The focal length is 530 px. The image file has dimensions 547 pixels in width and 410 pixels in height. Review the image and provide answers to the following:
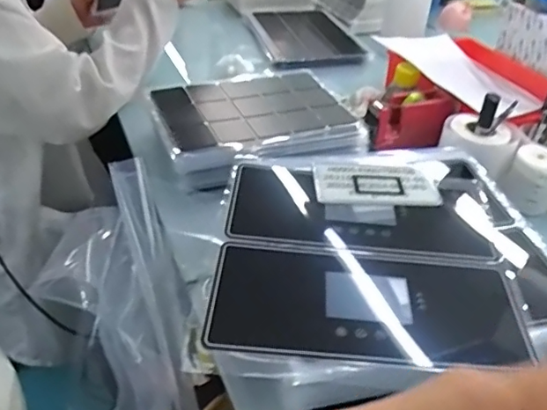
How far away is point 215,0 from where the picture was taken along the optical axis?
1.392 m

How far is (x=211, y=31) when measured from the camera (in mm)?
1357

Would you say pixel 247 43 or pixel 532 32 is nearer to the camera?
pixel 532 32

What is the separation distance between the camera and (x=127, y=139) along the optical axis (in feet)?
2.828

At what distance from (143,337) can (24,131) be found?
45.9 cm

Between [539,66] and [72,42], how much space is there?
0.888 meters

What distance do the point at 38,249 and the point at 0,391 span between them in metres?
0.343

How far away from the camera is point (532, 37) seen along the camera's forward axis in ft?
2.944

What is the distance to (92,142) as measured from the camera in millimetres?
889

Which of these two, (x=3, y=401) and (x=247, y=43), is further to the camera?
(x=247, y=43)

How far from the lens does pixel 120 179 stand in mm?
620

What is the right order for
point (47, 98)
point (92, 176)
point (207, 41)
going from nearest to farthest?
1. point (47, 98)
2. point (92, 176)
3. point (207, 41)

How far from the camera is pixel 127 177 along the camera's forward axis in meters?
0.620

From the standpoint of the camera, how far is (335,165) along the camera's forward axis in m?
0.660

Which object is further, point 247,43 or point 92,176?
point 247,43

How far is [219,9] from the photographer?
134.1 cm

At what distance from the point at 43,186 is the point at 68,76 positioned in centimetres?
23.0

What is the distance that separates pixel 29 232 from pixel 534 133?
0.873 metres

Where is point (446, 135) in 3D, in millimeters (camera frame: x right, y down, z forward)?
(246, -100, 748)

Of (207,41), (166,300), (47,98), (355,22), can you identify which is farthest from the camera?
(207,41)

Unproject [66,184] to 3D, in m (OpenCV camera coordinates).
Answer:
(-0.357, -0.036, 0.945)

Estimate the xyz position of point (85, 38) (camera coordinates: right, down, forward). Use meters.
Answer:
(-0.382, -0.339, 1.109)

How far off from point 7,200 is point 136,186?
1.478ft
